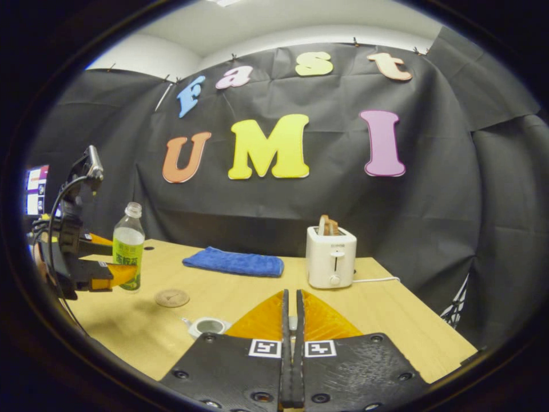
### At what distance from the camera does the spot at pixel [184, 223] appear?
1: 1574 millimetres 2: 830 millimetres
2

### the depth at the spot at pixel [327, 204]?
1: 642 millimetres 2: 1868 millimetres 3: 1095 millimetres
1

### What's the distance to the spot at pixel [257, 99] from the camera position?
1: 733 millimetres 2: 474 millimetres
1

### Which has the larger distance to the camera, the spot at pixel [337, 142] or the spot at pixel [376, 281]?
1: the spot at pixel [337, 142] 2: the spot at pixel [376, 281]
1

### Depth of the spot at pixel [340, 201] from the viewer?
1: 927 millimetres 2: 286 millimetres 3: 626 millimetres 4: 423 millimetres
3

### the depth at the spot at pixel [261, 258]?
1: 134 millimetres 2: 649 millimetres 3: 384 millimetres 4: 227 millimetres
2

